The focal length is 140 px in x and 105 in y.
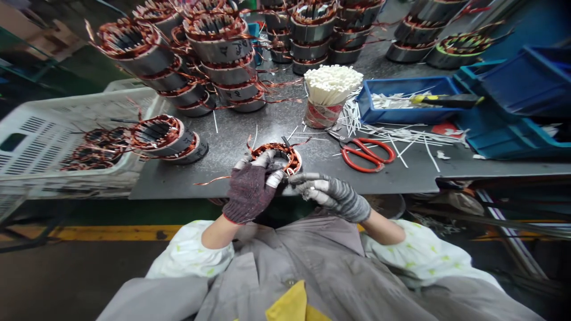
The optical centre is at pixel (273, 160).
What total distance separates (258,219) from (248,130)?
1012 millimetres

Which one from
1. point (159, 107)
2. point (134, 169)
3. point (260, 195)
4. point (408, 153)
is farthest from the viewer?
point (159, 107)

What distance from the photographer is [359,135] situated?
0.376 metres

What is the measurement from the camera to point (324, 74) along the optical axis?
0.271 meters

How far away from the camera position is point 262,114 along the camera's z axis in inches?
17.35

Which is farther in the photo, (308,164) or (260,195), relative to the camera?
(308,164)

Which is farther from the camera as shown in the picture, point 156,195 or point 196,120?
point 196,120

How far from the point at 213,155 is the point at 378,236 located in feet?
1.398

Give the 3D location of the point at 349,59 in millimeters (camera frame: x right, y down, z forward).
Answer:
(277, -489, 517)

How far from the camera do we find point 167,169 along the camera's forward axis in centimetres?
38.4

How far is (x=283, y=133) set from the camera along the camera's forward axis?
1.312 ft

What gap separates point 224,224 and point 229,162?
7.66 inches

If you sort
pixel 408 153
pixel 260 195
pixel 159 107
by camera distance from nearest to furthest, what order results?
pixel 260 195 < pixel 408 153 < pixel 159 107

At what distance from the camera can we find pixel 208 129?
0.437m

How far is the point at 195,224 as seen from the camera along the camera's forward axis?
312 millimetres

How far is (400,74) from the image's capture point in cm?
46.0

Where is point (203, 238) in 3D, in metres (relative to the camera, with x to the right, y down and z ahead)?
(-0.119, 0.177, 0.242)

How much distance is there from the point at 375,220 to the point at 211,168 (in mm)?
378

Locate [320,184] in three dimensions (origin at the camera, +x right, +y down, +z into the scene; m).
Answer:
(0.074, 0.050, 0.223)

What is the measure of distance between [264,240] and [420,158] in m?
0.460

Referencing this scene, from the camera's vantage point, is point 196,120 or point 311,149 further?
point 196,120

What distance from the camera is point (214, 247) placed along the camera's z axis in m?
0.238

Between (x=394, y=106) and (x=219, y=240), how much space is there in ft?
1.840
